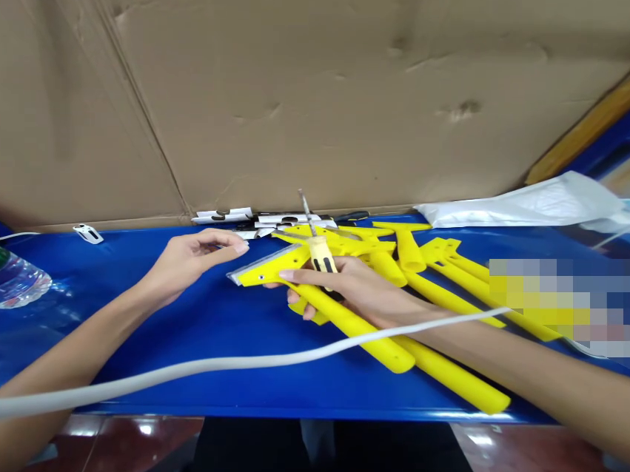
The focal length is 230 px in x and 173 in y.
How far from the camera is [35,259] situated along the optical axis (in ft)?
1.287

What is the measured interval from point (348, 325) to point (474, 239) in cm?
41.1

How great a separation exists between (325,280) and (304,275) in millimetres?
22

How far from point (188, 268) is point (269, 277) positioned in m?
0.096

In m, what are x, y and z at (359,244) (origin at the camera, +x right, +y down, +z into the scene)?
(0.067, 0.020, 0.424)

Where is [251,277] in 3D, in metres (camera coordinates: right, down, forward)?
(-0.075, 0.066, 0.270)

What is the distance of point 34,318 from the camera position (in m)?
0.234

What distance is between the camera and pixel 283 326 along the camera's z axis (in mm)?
356

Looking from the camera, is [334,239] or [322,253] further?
[334,239]

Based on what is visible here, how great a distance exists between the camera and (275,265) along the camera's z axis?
0.281m

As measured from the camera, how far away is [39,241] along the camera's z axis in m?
0.402

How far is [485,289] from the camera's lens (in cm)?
41.4

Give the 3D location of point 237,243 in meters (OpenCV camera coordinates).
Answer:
(-0.098, 0.013, 0.286)

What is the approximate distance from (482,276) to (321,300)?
26.4cm

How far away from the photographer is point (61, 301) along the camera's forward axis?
305 millimetres

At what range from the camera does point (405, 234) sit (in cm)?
48.0

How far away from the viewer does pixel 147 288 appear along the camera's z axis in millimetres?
210

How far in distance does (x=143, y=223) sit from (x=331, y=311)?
44.8 centimetres

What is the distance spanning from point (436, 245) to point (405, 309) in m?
0.225
